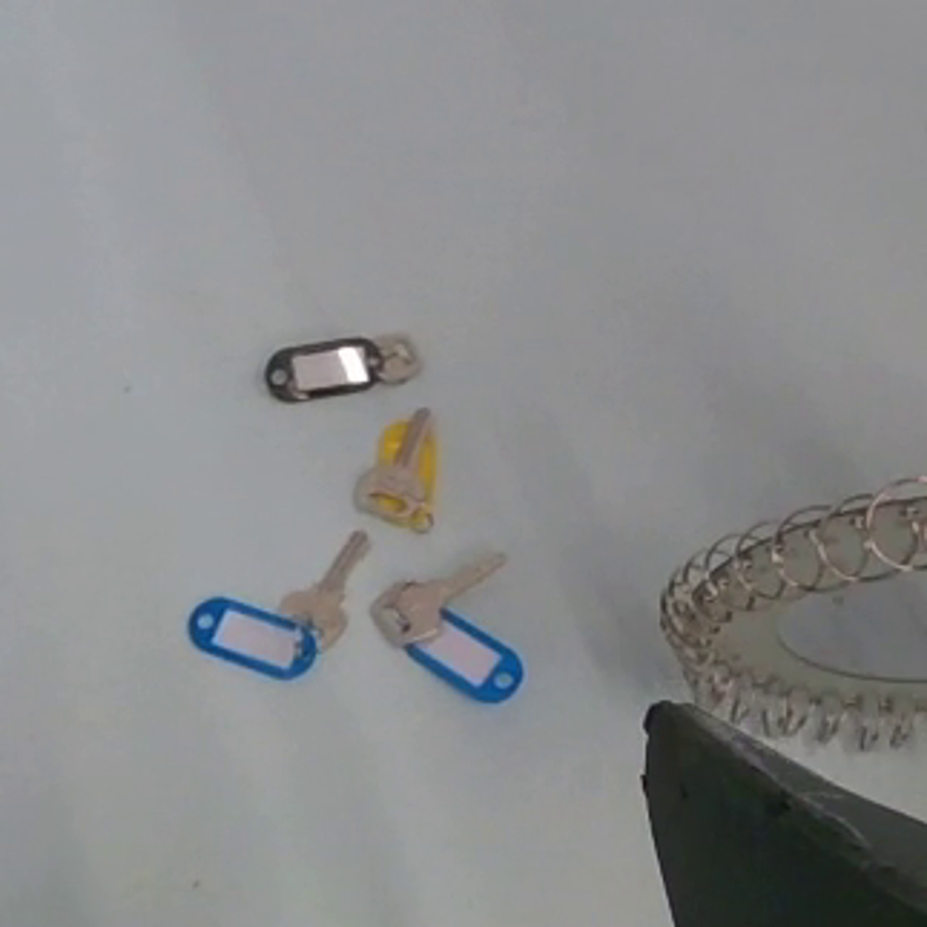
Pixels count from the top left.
Measured along the approach axis, the fingertips are short of the small metal key @ [311, 606] by 18.0 centimetres.
Centering the tool tip on the small metal key @ [311, 606] calls for a sideways translation of 0.3 centimetres to the left.
